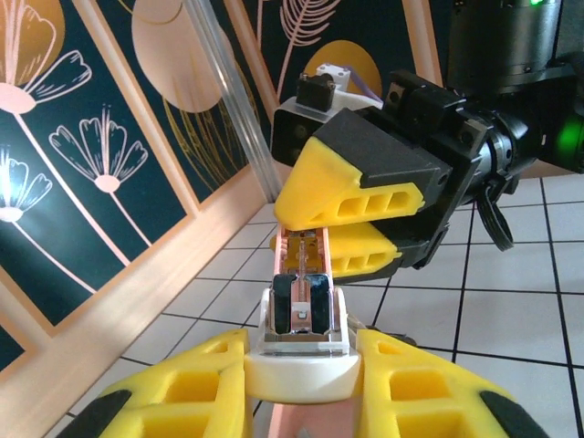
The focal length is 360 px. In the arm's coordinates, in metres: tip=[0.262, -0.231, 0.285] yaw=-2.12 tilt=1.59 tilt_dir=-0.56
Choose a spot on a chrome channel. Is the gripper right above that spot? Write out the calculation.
Chrome channel: at (301, 307)
Spot straight below the gripper: (295, 352)
Offset right in the picture ≈ 0.006 m
Offset up in the picture ≈ 0.002 m
Picture right, in the arm's axes = (cos(yaw), sin(yaw)) = (cos(-2.12), sin(-2.12)) = (-0.522, -0.853)
Picture up, in the arm's axes = (-sin(yaw), cos(yaw)) = (0.853, -0.522)
Move = offset right × picture right + offset up × picture up = 0.006 × (-0.522, -0.853) + 0.002 × (0.853, -0.522) = (-0.001, -0.006) m
Goal = tip + move = (0.262, -0.231) + (-0.001, -0.006) = (0.261, -0.237) m
Distance to move = √((-0.001)² + (-0.006)²) = 0.006 m
Lined up (within 0.02 m)? 0.006 < 0.02, so yes
